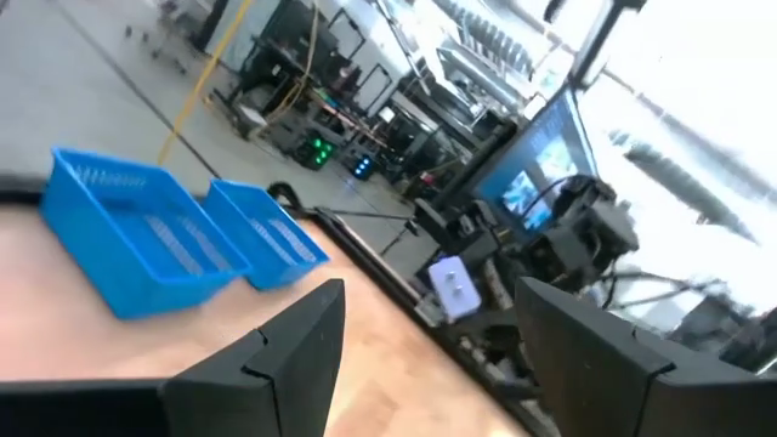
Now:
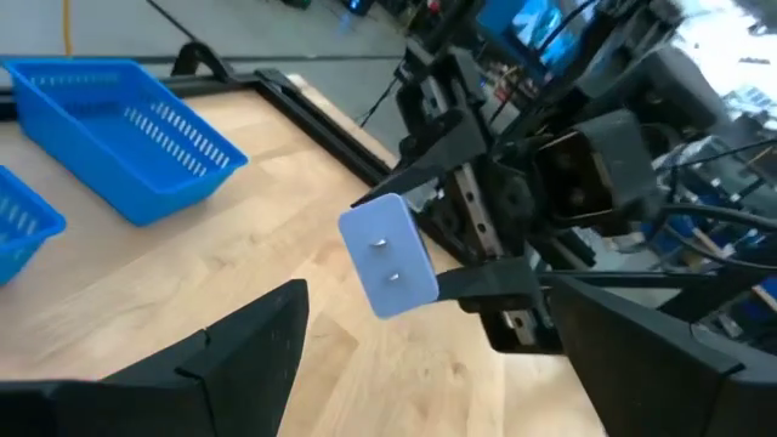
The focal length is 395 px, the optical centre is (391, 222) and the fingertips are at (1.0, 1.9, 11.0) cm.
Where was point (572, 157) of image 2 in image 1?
[544, 250]
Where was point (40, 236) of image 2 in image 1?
[233, 274]
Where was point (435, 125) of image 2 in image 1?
[469, 237]
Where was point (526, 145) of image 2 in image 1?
[520, 247]
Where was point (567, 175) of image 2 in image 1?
[543, 260]
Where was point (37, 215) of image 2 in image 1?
[234, 261]
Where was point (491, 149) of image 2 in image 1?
[504, 246]
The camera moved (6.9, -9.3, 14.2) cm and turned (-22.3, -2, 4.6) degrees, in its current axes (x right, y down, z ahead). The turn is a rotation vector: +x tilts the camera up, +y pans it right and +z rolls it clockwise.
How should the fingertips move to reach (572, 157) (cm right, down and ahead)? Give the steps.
In image 1: (544, 250)
Lens distortion: small
Corrected for the turn = (544, 250) rotated by (22.3, 2, -4.6) degrees = (565, 77)
Shift in y = 77 - 157 = -80 px
Pixels from centre = 77 - 222 = -145 px
Depth = (focal length * move down - pixels from centre * move ahead) / shift = (395 * (-9.3) - (-145) * 14.2) / (-80) = (-3673.5 - (-2059)) / (-80) = -1614.5 / (-80) = 20.2 cm
Right of the camera = (x - centre x) * depth / focal length = (572 - 391) * 20.2 / 395 = 9.3 cm
Down from the camera = (y - centre y) * depth / focal length = (157 - 222) * 20.2 / 395 = -3.3 cm
From the fingertips = (right, down, depth) - fingertips = (9.3, -3.3, 20.2) - (1.0, 1.9, 11.0) = (8.3, -5.2, 9.2) cm
Would closing now pinch that exact spot? no
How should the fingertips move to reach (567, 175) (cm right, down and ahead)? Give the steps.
In image 1: (543, 260)
Lens distortion: small
Corrected for the turn = (543, 260) rotated by (22.3, 2, -4.6) degrees = (563, 88)
Shift in y = 88 - 175 = -87 px
Pixels from centre = 88 - 222 = -134 px
Depth = (focal length * move down - pixels from centre * move ahead) / shift = (395 * (-9.3) - (-134) * 14.2) / (-87) = (-3673.5 - (-1902.8)) / (-87) = -1770.7 / (-87) = 20.4 cm
Right of the camera = (x - centre x) * depth / focal length = (567 - 391) * 20.4 / 395 = 9.1 cm
Down from the camera = (y - centre y) * depth / focal length = (175 - 222) * 20.4 / 395 = -2.4 cm
From the fingertips = (right, down, depth) - fingertips = (9.1, -2.4, 20.4) - (1.0, 1.9, 11.0) = (8.1, -4.3, 9.4) cm
Would closing now pinch that exact spot? no
